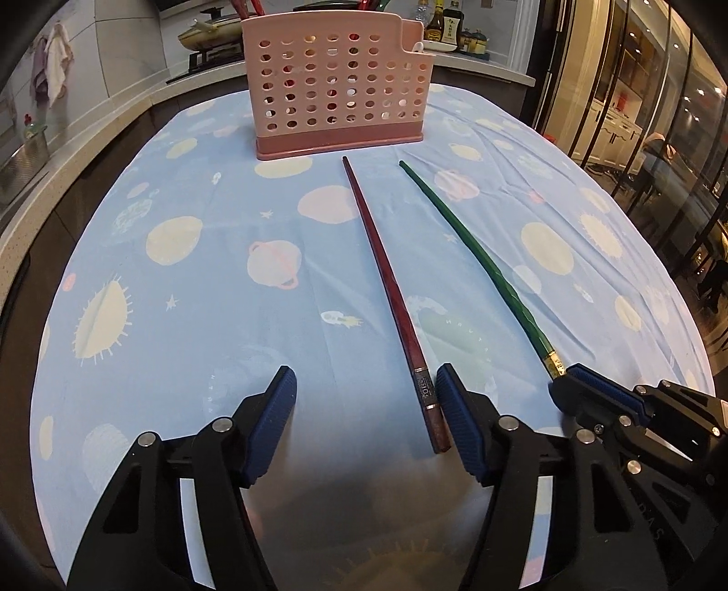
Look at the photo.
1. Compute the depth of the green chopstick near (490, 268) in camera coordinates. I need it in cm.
16.5 cm or so.
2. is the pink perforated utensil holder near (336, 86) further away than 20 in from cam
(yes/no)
No.
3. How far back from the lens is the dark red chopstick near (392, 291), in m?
About 0.151 m from the camera.
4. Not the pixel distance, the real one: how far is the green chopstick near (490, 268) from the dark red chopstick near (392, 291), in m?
approx 0.068 m
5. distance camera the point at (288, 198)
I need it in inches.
Roughly 7.8 in from the viewpoint.
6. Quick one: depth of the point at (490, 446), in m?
I'd estimate 0.067 m.
